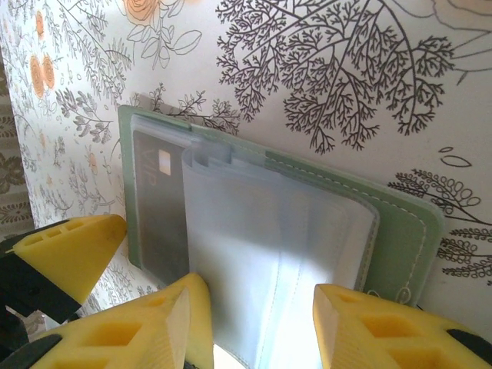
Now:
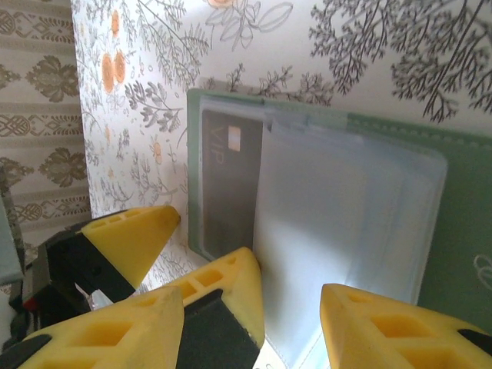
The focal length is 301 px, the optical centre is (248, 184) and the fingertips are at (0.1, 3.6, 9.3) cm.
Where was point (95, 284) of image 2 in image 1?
[33, 305]
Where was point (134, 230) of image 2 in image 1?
[77, 243]
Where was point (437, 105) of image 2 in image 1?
[319, 139]
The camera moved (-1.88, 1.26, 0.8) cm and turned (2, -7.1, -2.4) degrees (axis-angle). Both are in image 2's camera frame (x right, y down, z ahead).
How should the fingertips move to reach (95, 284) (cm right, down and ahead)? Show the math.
In image 1: (33, 305)
Lens distortion: too large to triangulate
Estimated depth ≈ 19.7 cm
Right of the camera ≈ -10.1 cm
Down from the camera ≈ 6.7 cm
Offset = (right, down, depth) - fingertips = (-10.1, 6.7, 19.7) - (0.1, 3.6, 9.3) = (-10.2, 3.1, 10.4) cm
Would the fingertips close on that exact spot? no
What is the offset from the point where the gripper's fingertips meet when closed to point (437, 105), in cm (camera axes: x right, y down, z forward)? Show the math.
In image 1: (319, 139)
Lens distortion: small
Corrected for the turn = (319, 139) rotated by (-2, 7.1, 2.4) degrees = (361, 152)
Parallax in x = 361 - 437 = -76 px
Pixels from centre = 361 - 248 = 113 px
Depth = (focal length × move right - pixels from centre × move ahead) / parallax = (301 × (-1.88) - 113 × 0.8) / (-76) = (-565.88 - 90.4) / (-76) = -656.28 / (-76) = 8.6 cm
Right of the camera = (x - centre x) × depth / focal length = (437 - 248) × 8.6 / 301 = 5.4 cm
Down from the camera = (y - centre y) × depth / focal length = (105 - 184) × 8.6 / 301 = -2.3 cm
Offset = (right, down, depth) - fingertips = (5.4, -2.3, 8.6) - (0.1, 3.6, 9.3) = (5.3, -5.9, -0.7) cm
Would the fingertips close on that exact spot? no
